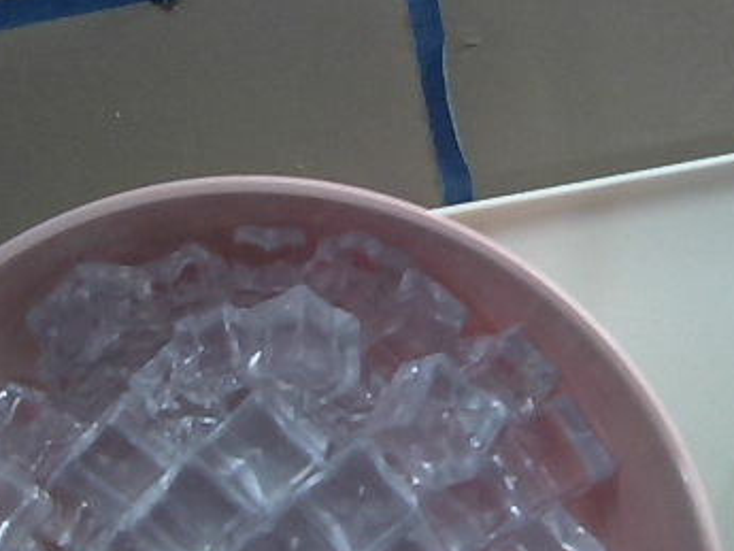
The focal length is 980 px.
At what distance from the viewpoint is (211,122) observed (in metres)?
0.30

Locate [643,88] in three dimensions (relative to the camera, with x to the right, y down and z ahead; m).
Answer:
(0.086, -0.058, 0.302)

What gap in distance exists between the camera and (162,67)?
11.92 inches

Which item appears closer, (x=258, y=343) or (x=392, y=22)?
(x=258, y=343)

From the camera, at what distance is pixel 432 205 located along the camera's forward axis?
1.007 ft

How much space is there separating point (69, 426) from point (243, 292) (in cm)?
5.8

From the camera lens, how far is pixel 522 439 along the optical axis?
250mm

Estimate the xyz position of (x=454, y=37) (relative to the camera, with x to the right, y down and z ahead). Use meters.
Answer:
(0.027, -0.074, 0.301)

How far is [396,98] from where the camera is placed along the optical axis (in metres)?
0.30

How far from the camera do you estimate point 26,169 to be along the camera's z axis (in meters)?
0.31

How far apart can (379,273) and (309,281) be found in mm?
18

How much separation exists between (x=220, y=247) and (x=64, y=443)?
0.07 m

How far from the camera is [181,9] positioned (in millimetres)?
301

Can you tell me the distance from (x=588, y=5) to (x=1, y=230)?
0.20m

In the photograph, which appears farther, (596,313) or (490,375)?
(596,313)

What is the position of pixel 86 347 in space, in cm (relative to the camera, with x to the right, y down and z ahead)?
(-7.2, 1.8, 25.3)

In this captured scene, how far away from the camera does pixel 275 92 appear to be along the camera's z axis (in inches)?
11.94

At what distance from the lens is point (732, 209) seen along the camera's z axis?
0.991 ft

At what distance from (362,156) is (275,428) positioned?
3.75 inches

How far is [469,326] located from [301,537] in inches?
2.68
